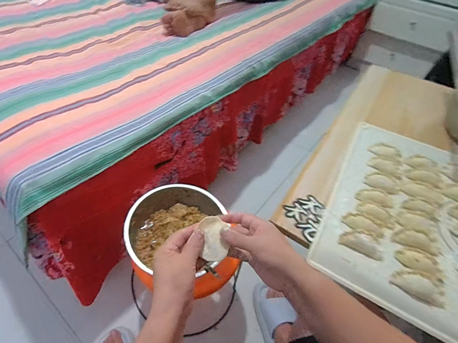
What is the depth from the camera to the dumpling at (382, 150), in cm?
53.3
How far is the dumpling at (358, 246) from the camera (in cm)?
39.7
